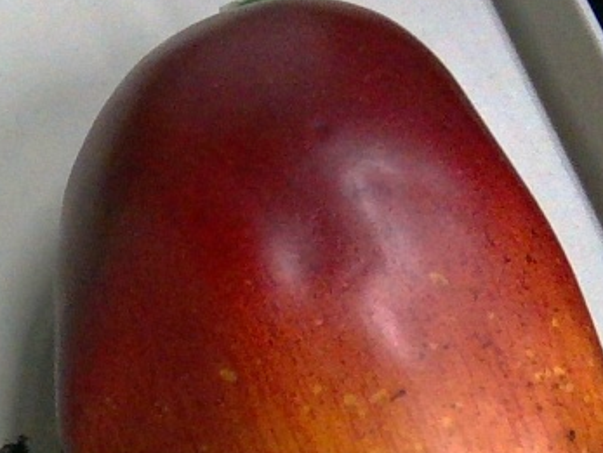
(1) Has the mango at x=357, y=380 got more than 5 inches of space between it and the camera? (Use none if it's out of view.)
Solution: no
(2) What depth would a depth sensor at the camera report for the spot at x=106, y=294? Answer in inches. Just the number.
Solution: 2.9
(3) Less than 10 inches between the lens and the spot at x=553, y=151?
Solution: yes
